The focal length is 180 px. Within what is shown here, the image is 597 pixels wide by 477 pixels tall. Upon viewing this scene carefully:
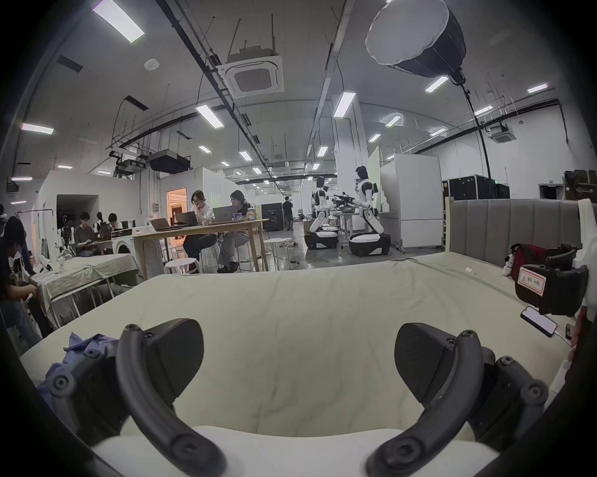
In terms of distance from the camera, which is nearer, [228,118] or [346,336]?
[346,336]

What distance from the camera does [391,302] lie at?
1.629 ft

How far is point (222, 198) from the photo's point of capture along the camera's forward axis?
7.654 metres

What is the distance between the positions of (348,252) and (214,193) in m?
6.253

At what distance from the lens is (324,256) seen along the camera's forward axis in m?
3.016

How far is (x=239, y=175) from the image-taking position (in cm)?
837.6

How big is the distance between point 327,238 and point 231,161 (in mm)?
7152

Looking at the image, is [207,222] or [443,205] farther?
[443,205]

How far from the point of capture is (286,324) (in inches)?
17.81

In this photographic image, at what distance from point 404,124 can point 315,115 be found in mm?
4085

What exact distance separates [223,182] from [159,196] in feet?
10.086

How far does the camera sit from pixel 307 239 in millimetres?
3632

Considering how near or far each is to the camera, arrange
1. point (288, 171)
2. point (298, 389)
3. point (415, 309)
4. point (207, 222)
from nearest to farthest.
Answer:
point (298, 389) → point (415, 309) → point (207, 222) → point (288, 171)

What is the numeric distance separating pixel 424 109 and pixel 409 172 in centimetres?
559.4

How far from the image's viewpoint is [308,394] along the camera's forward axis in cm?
22.3

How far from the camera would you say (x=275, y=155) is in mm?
8336

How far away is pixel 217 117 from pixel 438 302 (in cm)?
494.6

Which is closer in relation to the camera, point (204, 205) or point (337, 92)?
point (204, 205)

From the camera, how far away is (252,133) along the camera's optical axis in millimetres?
7181

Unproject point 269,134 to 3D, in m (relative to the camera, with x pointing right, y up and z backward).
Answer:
(-1.424, 4.960, -7.403)

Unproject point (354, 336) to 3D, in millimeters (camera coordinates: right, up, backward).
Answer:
(132, -235, -370)

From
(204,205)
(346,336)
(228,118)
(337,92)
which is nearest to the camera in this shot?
(346,336)

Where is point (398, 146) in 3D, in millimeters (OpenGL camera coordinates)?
(5109, 4770, -7428)
